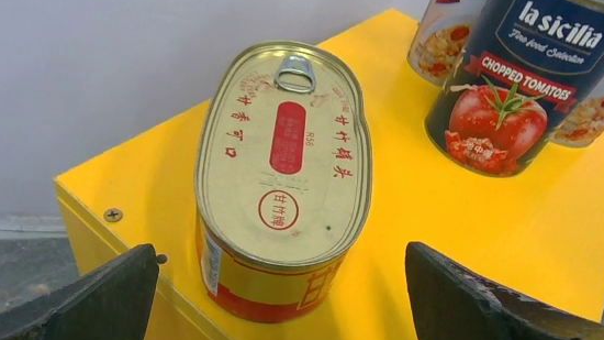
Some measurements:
1. Please find the distance between the oval tin at (284, 157) and the gripper's fingertips. I need it in inches.
~1.8 inches.
2. Can you tell how far the dark can at (550, 33) is from the camera? I need it in inches.
~7.9 inches.
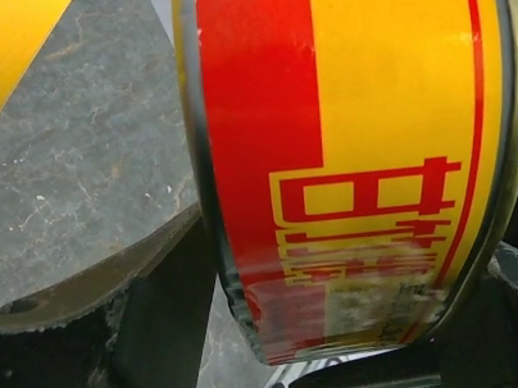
3. Please find the distance between the sharply focused oval tin at (355, 32) and the gripper's fingertips. I need it in inches.
~3.5 inches.
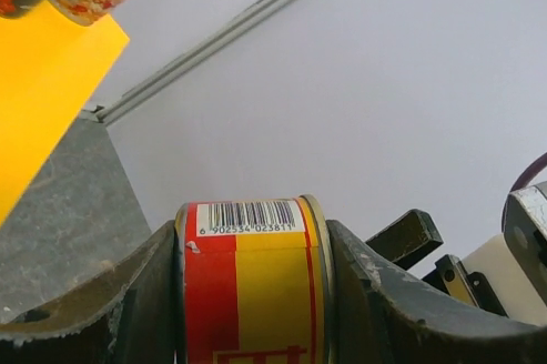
4. Please find the distance between the tin at (255, 352) and the gripper's fingertips. I need it in inches.
~1.8 inches.
